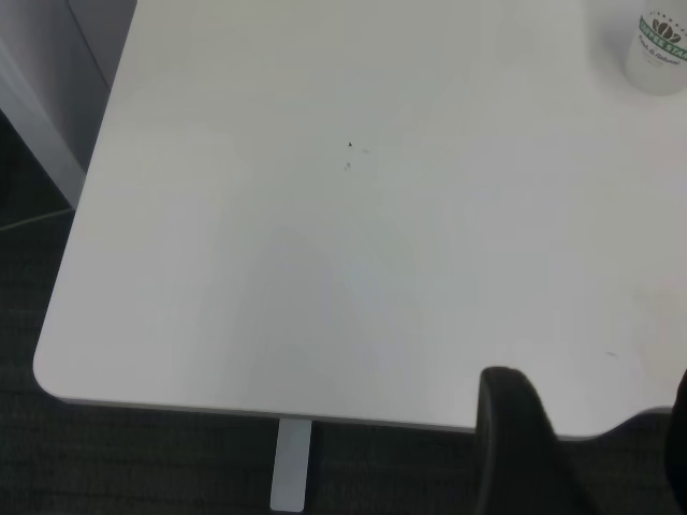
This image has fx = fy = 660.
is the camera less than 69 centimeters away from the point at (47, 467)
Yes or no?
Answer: No.
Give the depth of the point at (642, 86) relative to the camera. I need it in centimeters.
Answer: Around 58.3 centimeters.
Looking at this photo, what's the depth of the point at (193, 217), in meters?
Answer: Around 0.529 meters.
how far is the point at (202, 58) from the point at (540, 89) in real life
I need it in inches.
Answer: Around 11.9 inches.
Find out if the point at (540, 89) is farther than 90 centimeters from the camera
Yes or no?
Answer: No.
